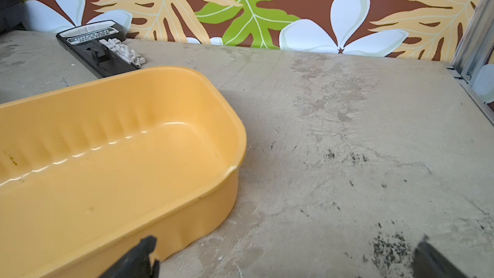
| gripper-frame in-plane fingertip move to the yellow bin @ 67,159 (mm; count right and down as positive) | [-201, 64] |
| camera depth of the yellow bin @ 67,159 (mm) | 250 |
